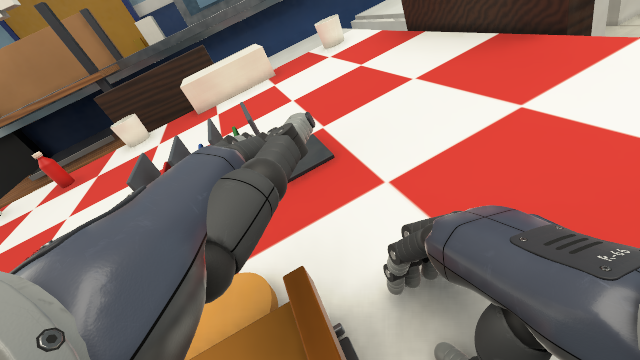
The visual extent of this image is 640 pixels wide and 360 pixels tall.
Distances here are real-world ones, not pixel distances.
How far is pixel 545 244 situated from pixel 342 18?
2439 mm

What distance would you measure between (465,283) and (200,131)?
90.3 cm

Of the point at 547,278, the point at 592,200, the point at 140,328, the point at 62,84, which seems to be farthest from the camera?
the point at 62,84

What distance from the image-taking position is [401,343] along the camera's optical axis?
230 millimetres

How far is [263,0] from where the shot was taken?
1863 mm

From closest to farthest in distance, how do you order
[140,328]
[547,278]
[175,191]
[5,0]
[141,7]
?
1. [140,328]
2. [175,191]
3. [547,278]
4. [5,0]
5. [141,7]

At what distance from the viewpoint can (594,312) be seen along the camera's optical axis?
0.102 m

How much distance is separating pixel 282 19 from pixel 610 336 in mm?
2360

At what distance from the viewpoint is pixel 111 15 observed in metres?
3.332

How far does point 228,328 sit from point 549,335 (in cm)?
25.1

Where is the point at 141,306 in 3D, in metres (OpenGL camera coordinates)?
(-0.039, -0.028, -0.067)

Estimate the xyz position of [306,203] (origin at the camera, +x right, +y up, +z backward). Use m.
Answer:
(-0.019, -0.033, -0.418)

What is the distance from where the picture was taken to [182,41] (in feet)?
6.140

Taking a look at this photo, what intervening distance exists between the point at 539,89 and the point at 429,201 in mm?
253

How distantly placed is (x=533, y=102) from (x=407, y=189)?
21.7 centimetres

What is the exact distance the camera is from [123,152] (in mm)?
1086

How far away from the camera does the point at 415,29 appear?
0.915 meters

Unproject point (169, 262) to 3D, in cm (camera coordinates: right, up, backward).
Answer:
(-3.8, -2.1, -7.6)

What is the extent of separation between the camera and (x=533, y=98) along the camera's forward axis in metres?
0.409

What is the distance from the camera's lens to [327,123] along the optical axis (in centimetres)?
60.4

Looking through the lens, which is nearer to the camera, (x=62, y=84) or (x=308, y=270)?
(x=308, y=270)

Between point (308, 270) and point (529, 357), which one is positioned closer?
point (529, 357)

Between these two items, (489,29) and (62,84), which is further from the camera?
(62,84)
